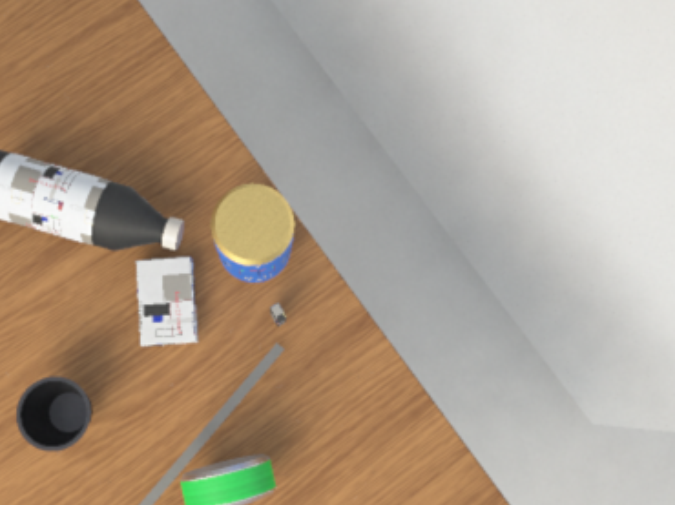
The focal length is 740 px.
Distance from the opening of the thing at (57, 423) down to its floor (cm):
5.4cm
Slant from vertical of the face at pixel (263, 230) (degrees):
90°
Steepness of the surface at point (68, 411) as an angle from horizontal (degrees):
0°
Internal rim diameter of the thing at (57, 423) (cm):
6.0cm
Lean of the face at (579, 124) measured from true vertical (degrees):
0°
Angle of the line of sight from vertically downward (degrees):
12°
